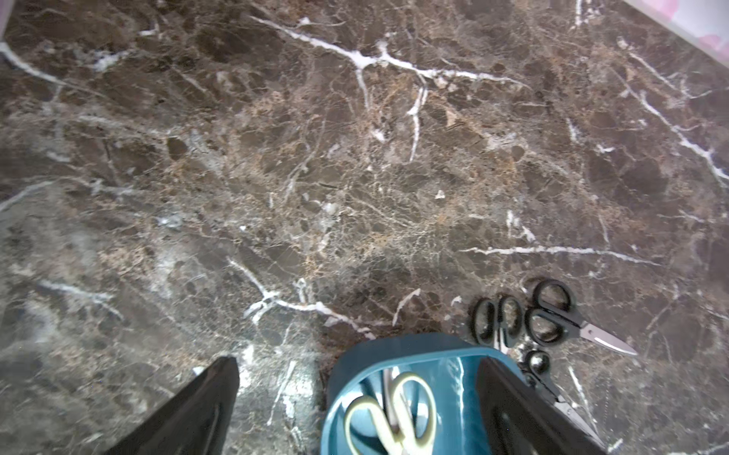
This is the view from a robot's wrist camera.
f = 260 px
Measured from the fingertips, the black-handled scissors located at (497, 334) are 23.4 centimetres away.
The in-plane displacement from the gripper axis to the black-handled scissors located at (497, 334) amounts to 14.8 centimetres right and 12.7 centimetres down.
